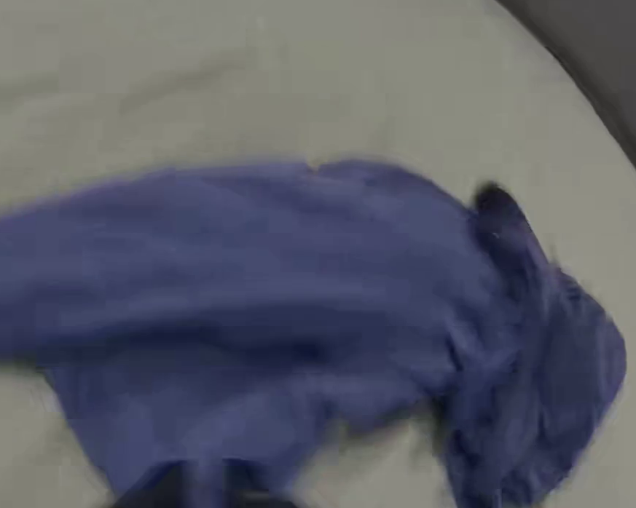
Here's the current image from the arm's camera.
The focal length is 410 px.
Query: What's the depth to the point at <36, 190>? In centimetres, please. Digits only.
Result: 19.1
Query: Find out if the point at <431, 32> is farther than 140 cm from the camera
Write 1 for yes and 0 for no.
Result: 0
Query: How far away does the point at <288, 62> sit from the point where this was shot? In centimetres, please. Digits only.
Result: 35.3
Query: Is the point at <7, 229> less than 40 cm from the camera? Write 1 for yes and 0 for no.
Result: 1
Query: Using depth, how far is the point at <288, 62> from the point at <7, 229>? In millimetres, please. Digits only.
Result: 278
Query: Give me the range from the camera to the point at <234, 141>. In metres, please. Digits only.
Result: 0.270
